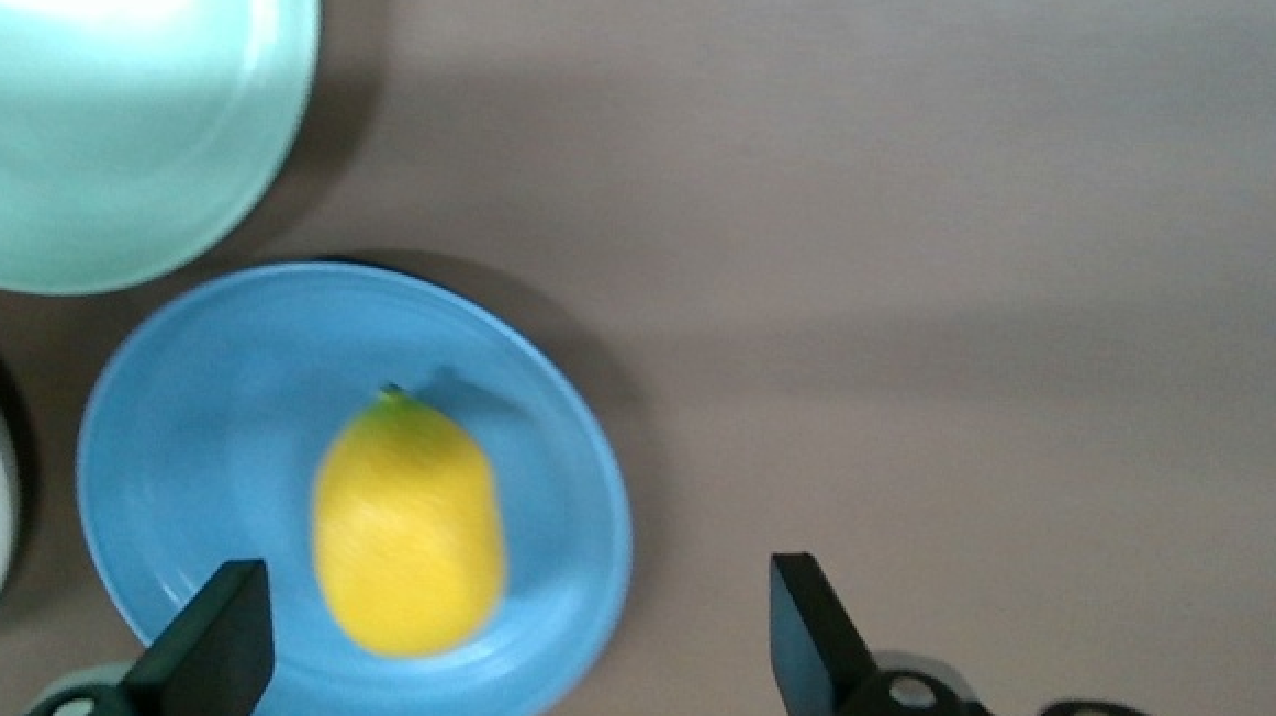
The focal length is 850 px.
The physical width of the lemon @ column 409, row 530 comes out to 0.059 metres.
At full length, the lemon @ column 409, row 530 measures close to 0.085 metres.
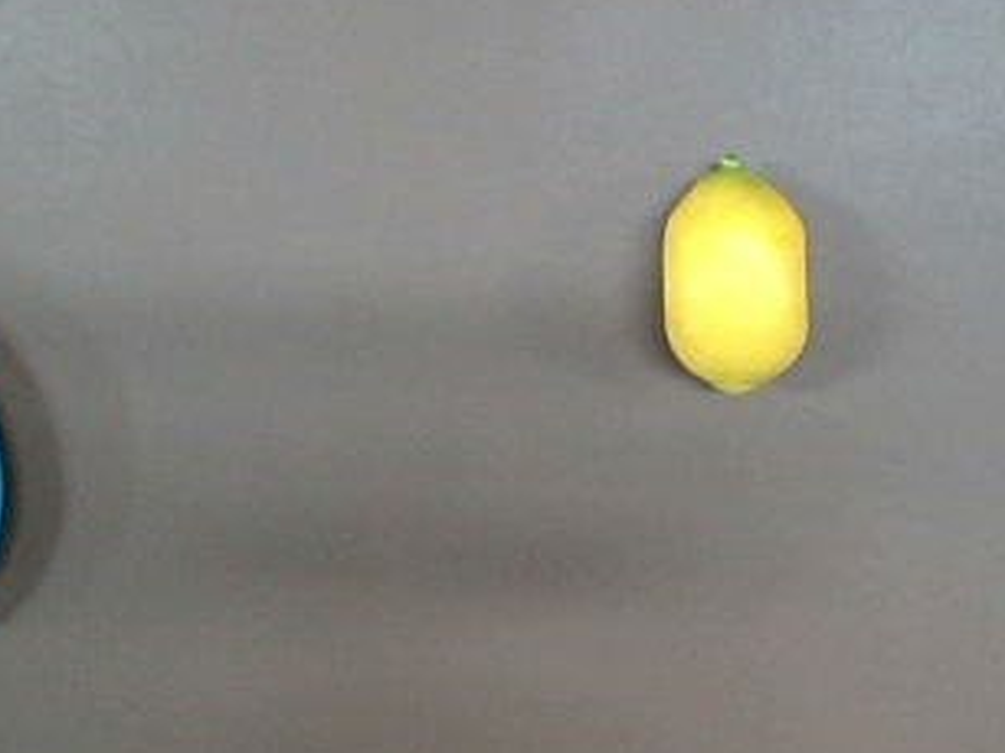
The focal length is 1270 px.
The physical width of the yellow lemon @ column 738, row 276 comes out to 0.057 metres.
At full length, the yellow lemon @ column 738, row 276 measures close to 0.092 metres.
